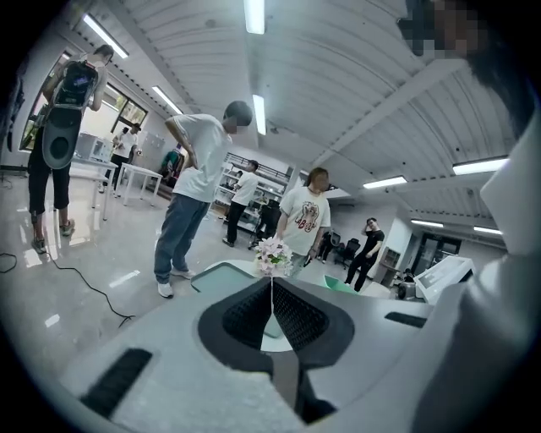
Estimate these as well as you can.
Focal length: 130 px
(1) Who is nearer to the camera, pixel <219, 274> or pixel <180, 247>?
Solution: Pixel <219, 274>
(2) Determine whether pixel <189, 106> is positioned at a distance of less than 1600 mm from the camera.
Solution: No
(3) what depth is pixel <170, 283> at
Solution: Roughly 915 mm
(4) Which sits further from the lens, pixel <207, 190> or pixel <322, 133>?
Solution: Pixel <322, 133>
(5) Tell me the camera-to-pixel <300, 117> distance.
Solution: Roughly 2149 mm
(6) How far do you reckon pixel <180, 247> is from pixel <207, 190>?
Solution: Roughly 586 mm
